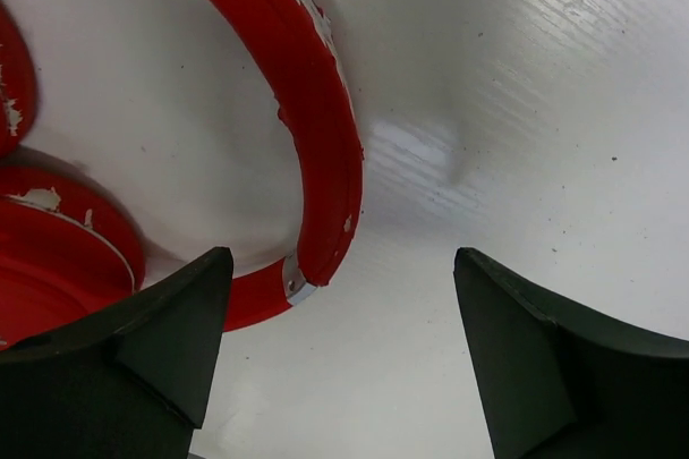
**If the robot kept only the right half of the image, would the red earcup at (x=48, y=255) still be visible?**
No

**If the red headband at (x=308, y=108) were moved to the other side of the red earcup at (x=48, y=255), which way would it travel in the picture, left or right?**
Left

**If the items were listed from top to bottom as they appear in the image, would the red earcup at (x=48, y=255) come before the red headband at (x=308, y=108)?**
No

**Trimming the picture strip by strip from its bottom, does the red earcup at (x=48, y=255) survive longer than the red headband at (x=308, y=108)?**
No

